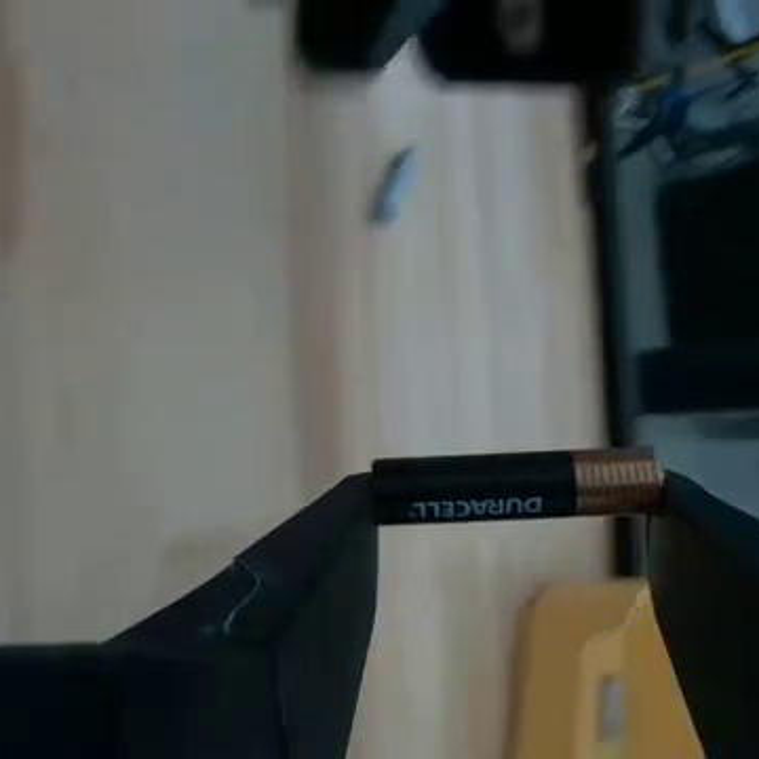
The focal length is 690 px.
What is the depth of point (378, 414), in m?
0.35
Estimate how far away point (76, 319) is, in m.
0.25
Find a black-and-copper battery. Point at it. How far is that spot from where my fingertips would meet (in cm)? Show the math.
Where the fingertips would meet: at (507, 502), depth ≈ 10.9 cm
Black-and-copper battery: at (557, 483), depth ≈ 9.7 cm
Ahead = object depth − fingertip depth = 9.7 − 10.9 = -1.2 cm
Right of the fingertips ≈ 0.6 cm
Down from the fingertips ≈ -0.5 cm
Straight-line distance = √(ahead² + right² + down²) = √((-1.2)² + 0.6² + (-0.5)²) = 1.4 cm
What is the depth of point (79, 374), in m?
0.25
